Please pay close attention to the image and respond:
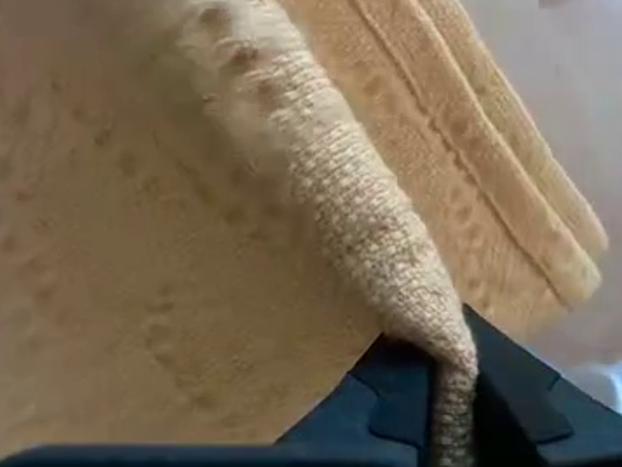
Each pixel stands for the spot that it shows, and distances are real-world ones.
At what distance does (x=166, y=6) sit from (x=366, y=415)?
3.25 inches

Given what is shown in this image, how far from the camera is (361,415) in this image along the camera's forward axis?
0.063 metres

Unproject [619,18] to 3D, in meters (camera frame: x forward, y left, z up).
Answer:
(0.156, -0.092, 0.064)

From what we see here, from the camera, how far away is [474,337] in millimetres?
84

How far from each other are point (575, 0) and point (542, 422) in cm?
14.0

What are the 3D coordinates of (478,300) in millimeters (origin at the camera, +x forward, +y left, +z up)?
(136, -42, -17)

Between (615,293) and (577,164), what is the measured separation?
0.141 ft

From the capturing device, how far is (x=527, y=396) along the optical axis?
0.213 ft

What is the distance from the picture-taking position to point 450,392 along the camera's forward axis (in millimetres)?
76

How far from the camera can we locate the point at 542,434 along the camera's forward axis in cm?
5.7

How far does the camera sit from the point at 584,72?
156 mm

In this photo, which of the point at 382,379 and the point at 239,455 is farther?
the point at 382,379

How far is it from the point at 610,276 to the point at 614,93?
5.6 cm

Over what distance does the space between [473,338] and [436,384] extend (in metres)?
0.011

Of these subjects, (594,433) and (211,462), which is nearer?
(211,462)

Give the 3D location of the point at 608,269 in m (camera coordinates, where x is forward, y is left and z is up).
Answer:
(0.163, -0.092, -0.011)

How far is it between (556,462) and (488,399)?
1.7cm

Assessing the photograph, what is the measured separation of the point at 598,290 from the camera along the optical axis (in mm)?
164

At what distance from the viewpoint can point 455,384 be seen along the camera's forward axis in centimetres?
7.6

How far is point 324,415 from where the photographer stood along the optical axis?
0.064 m

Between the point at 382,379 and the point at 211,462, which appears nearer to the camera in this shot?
the point at 211,462
